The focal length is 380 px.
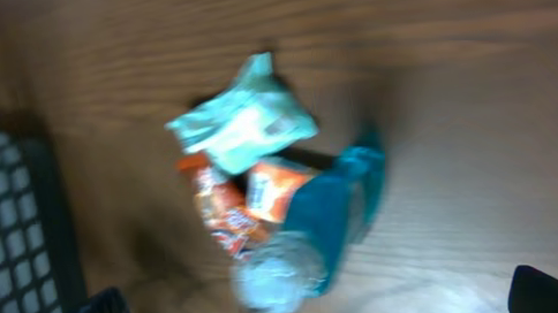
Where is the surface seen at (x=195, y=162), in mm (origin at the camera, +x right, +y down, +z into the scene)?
(-74, 6, 342)

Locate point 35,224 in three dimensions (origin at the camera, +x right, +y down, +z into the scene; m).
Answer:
(-0.280, 0.080, 0.448)

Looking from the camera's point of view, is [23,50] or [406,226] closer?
[406,226]

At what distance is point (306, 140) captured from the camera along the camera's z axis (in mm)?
332

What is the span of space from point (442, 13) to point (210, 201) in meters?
0.245

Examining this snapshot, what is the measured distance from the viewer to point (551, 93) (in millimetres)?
244

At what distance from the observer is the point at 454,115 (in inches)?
10.81

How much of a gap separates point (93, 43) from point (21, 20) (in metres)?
0.119

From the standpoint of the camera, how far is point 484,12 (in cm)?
25.5

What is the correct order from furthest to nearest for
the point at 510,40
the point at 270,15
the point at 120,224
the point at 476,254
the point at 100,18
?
1. the point at 120,224
2. the point at 100,18
3. the point at 270,15
4. the point at 476,254
5. the point at 510,40

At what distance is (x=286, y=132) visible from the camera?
1.032 feet

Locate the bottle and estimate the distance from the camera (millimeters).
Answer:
[317, 237], 195 millimeters

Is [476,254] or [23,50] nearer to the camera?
[476,254]

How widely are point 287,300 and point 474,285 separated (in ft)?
0.675

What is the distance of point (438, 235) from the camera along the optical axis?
294 mm

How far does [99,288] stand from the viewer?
49.6 cm

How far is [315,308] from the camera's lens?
1.174 ft
